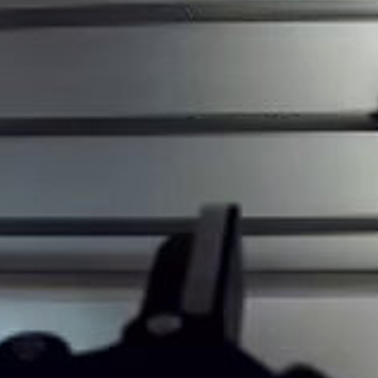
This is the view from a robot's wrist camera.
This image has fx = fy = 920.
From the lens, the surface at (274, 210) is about 40.9 cm away.
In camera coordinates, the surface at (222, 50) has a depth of 38.2 cm.
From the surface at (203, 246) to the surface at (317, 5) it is 24.4 cm.
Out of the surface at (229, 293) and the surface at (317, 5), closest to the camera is the surface at (229, 293).
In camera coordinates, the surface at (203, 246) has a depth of 15.1 cm.
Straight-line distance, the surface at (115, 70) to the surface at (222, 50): 4.7 cm.
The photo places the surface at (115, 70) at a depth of 39.1 cm.
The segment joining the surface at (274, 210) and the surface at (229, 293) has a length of 26.6 cm.
